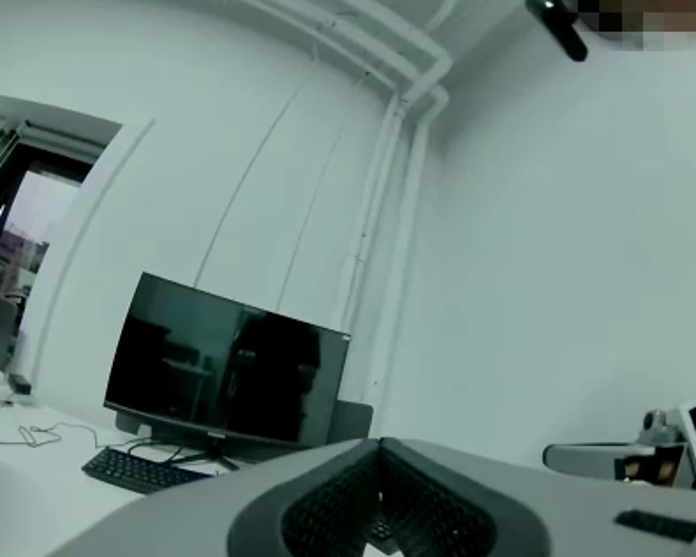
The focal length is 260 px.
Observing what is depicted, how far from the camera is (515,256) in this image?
0.919 meters

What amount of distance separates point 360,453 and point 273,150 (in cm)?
128.3

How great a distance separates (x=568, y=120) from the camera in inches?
33.80

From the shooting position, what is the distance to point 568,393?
559mm

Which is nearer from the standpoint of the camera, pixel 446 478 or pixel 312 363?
pixel 446 478

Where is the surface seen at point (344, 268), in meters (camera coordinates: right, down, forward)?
(-0.015, -0.039, 1.049)

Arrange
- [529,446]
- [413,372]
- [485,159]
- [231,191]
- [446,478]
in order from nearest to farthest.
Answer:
1. [446,478]
2. [529,446]
3. [231,191]
4. [413,372]
5. [485,159]

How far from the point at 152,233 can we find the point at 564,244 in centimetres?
143.3

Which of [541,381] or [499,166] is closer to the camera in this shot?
[541,381]

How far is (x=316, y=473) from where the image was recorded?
7.1cm

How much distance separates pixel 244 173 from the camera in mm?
1063

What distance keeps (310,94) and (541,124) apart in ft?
3.812

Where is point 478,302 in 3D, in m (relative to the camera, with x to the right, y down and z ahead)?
(0.532, 0.089, 1.005)

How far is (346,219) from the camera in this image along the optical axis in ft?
3.971

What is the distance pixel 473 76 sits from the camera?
5.615 ft

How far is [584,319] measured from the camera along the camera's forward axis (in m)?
0.601

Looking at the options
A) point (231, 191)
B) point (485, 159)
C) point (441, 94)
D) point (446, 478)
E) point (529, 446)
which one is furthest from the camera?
point (441, 94)

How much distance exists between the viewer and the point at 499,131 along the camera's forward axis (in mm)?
1246

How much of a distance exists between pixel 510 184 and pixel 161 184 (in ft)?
4.725

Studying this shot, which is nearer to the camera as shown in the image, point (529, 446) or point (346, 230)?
point (529, 446)

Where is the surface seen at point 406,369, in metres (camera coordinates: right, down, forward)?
(0.257, 0.405, 1.121)

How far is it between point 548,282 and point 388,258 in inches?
27.52

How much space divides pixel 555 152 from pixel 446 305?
832mm
